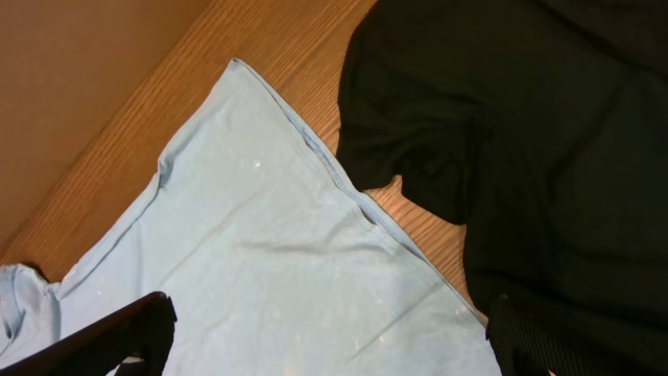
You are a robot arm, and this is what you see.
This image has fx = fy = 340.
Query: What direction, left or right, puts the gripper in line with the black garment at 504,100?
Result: Right.
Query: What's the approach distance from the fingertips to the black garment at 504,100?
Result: 0.287 m.
